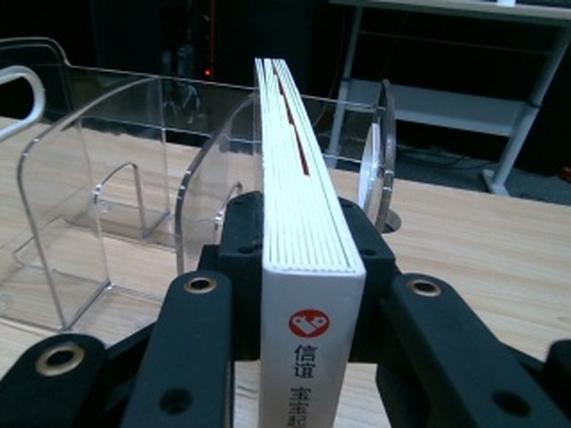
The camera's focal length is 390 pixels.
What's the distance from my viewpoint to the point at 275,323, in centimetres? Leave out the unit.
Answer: 7.3
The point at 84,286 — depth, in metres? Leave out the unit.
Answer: 0.237
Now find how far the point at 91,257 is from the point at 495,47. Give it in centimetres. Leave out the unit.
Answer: 169.4
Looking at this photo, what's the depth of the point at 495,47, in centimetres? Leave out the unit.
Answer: 150.9
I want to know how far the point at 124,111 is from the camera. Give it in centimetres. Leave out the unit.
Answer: 24.4
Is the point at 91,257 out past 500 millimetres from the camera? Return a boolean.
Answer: false
